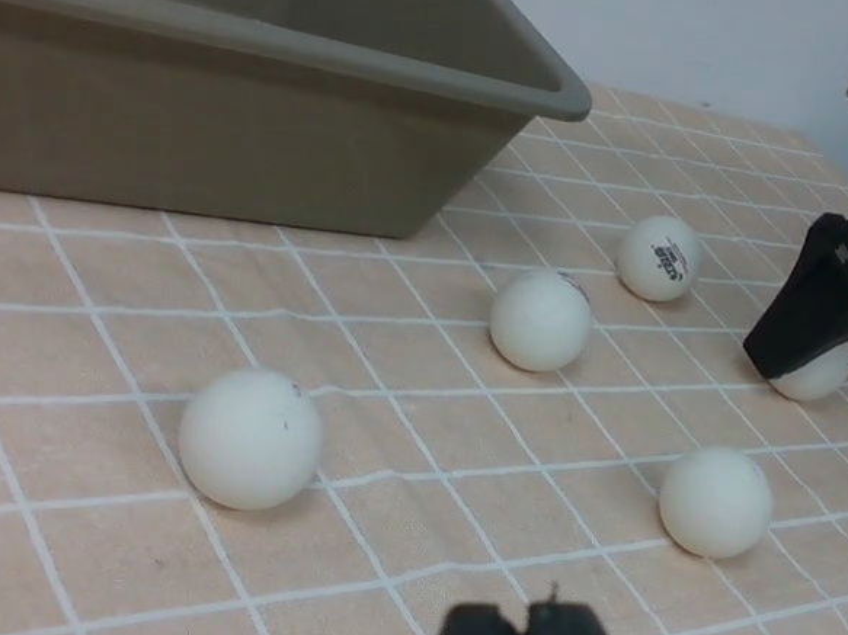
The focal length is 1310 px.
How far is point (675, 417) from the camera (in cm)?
54.0
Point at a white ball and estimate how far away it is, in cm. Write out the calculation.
Position in the image: (249, 435)
Edges: (201, 490), (301, 390)
Span in pixels = sqrt((301 - 201)^2 + (490 - 390)^2) = 141 px
Actual span ≈ 3.8 cm
Distance = focal length * actual span / span in pixels = 1310 * 3.8 / 141 = 35.3 cm
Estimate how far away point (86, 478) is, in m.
0.346
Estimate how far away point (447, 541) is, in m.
0.402
